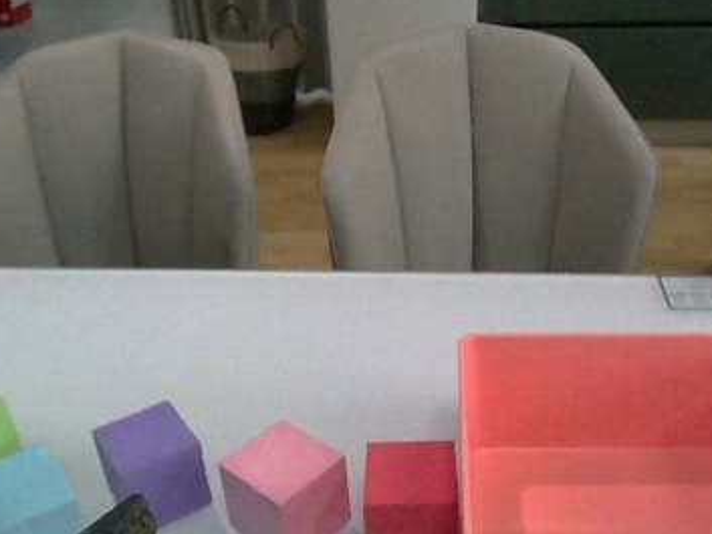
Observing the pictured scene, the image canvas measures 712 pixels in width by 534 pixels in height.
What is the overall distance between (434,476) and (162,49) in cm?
82.6

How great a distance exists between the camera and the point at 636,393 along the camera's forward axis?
0.572 m

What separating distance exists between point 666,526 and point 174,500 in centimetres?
34.4

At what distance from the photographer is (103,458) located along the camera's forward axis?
0.561 metres

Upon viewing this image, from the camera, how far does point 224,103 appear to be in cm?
111.8

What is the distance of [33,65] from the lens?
1.189 m

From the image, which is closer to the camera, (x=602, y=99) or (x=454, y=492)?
(x=454, y=492)

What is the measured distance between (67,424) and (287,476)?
253 mm

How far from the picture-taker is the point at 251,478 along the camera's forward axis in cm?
51.5

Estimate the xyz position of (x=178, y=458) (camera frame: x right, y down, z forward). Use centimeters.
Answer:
(-12.2, 13.2, 55.3)

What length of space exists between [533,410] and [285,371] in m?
0.245

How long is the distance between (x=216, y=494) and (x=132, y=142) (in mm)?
713

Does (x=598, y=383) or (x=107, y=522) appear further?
(x=598, y=383)

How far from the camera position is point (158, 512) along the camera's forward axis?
1.831 feet

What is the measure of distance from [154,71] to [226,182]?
0.180 m

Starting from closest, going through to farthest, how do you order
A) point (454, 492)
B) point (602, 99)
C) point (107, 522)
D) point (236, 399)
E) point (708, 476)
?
point (107, 522), point (454, 492), point (708, 476), point (236, 399), point (602, 99)

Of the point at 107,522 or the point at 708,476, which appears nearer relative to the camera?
the point at 107,522

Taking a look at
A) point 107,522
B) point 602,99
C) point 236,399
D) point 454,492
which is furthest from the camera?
point 602,99

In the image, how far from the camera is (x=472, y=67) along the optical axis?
109.5 centimetres

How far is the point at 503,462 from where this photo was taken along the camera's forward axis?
0.592 metres

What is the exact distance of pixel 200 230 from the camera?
3.799ft

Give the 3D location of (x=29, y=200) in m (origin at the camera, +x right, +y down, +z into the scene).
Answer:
(-0.472, -0.093, 1.218)

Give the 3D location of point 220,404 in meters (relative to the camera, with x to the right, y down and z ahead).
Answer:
(-0.115, 0.118, 0.692)
